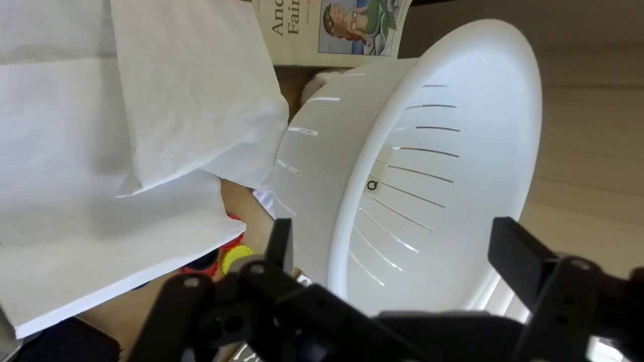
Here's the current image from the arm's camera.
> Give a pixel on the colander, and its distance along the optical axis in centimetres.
418,184, 39 cm
